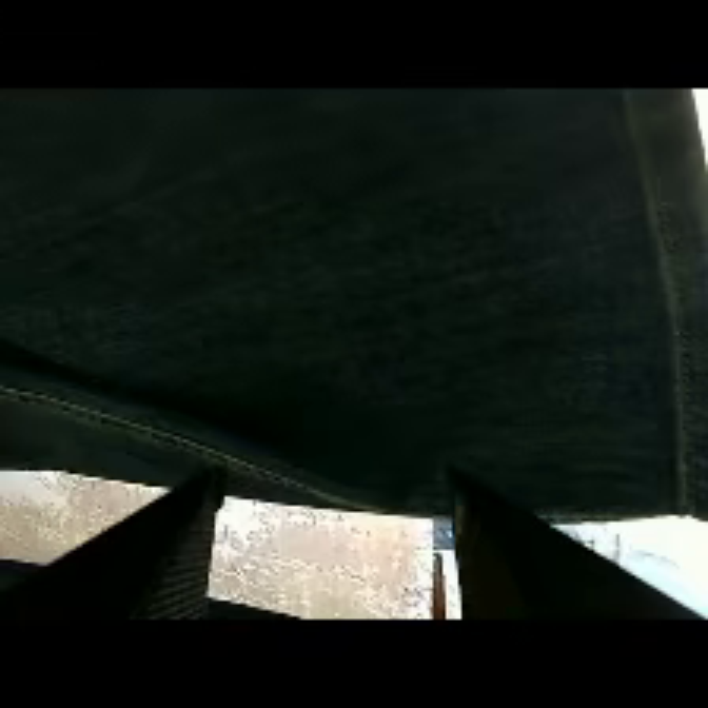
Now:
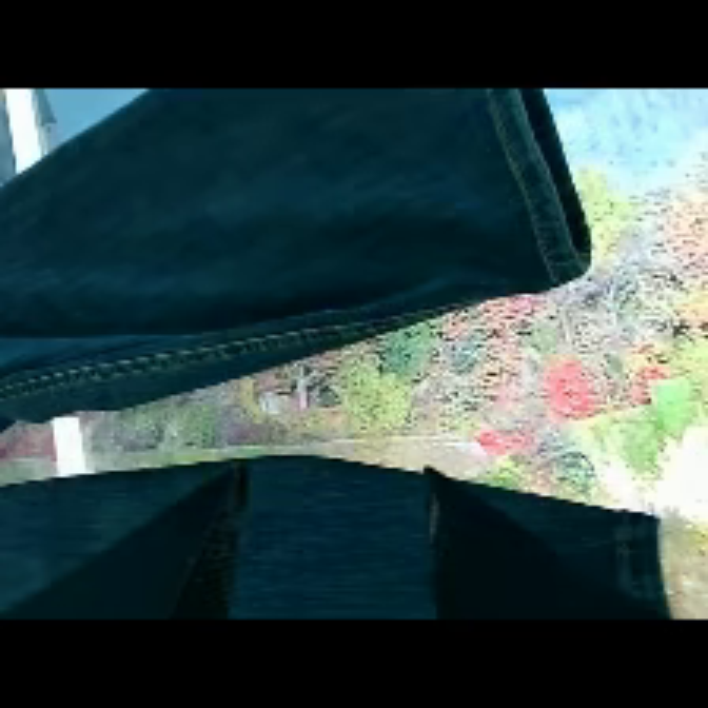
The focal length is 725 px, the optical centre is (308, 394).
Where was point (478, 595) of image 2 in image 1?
on the gripper
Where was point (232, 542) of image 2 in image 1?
on the gripper
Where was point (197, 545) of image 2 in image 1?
on the gripper
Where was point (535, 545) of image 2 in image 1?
on the gripper
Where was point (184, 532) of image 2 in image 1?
on the gripper
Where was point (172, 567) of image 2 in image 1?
on the gripper
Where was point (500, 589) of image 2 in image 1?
on the gripper
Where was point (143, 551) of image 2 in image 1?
on the gripper
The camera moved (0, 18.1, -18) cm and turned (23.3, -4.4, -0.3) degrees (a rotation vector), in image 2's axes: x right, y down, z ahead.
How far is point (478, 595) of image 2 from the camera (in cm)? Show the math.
Match in image 1: it moves with the camera, so can't triangulate
Depth by eye: about 12.6 cm
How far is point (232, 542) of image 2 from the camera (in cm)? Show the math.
Match in image 1: it moves with the camera, so can't triangulate
Depth by eye: about 15.1 cm
